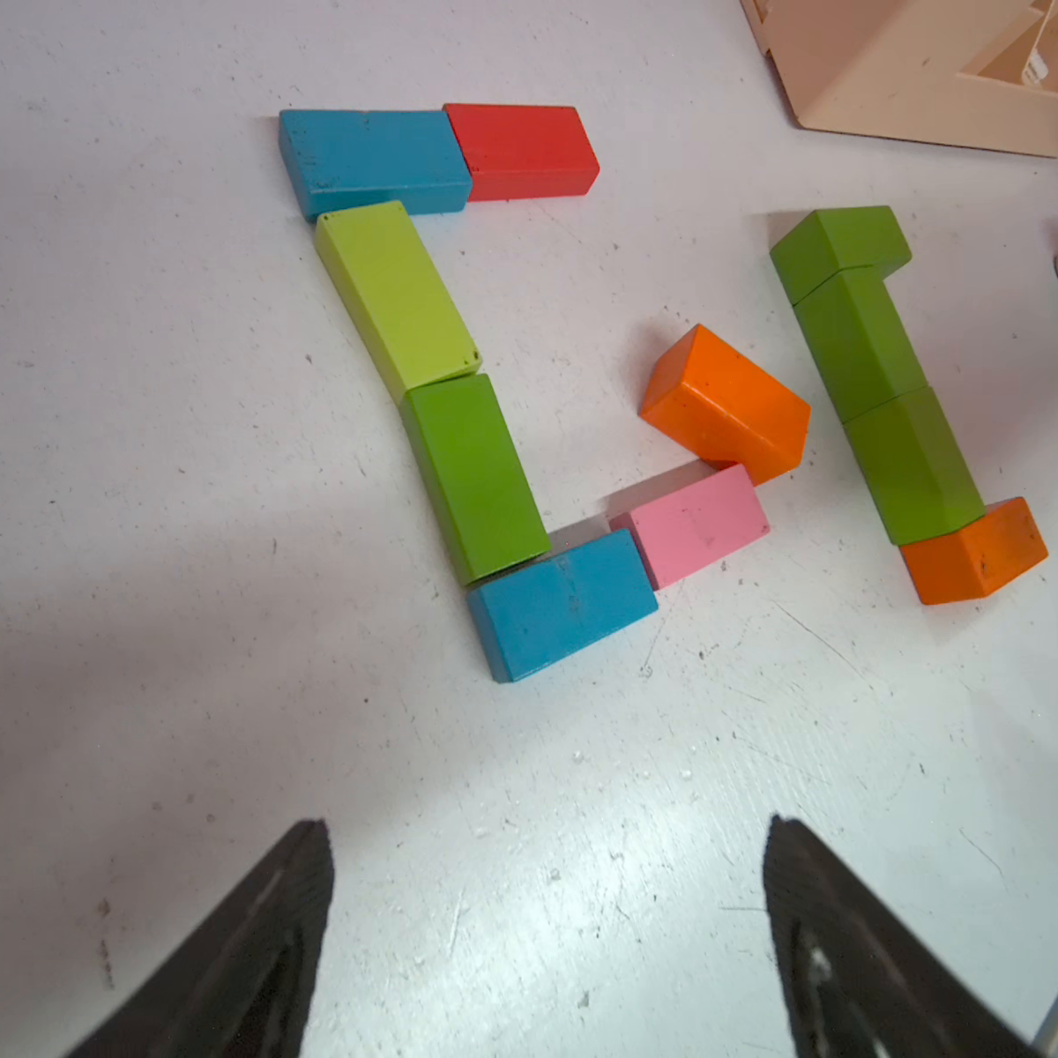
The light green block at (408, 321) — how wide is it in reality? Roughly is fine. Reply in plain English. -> The true width of the light green block at (408, 321) is 3 centimeters.
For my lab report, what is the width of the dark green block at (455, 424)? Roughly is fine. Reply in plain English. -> To fit around the dark green block at (455, 424), the fingers should spread 3 centimeters.
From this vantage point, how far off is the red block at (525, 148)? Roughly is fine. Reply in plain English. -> From the lens, the red block at (525, 148) is about 23 centimeters away.
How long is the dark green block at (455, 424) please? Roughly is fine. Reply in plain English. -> Lengthwise, the dark green block at (455, 424) comes in at around 6 centimeters.
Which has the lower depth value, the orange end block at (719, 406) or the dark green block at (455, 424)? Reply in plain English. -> Comparing how far the orange end block at (719, 406) and the dark green block at (455, 424) are from the camera, the nearer is the dark green block.
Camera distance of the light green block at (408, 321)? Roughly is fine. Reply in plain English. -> The light green block at (408, 321) appears at a camera distance of 19 centimeters.
